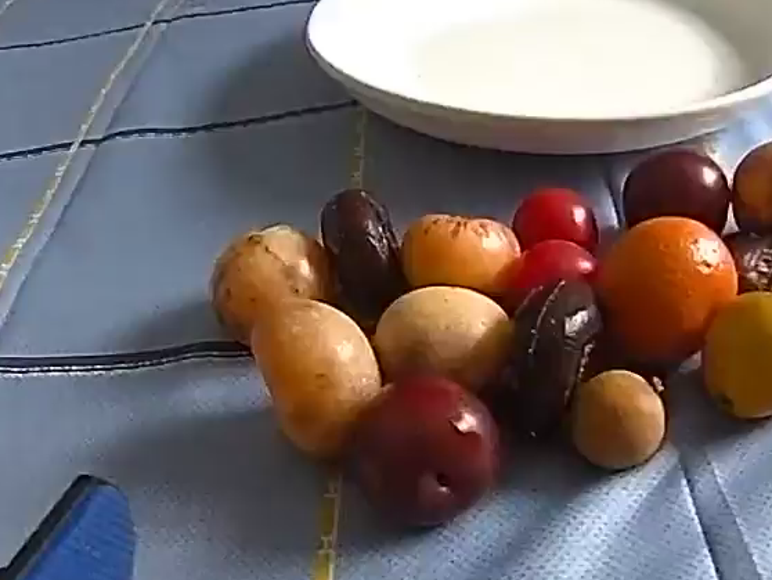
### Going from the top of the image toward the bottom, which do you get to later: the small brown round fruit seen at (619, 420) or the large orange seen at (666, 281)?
the small brown round fruit

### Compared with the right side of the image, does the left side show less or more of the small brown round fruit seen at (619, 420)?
less

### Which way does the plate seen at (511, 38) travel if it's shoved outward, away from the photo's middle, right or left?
right

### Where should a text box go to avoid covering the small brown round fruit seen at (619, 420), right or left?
left

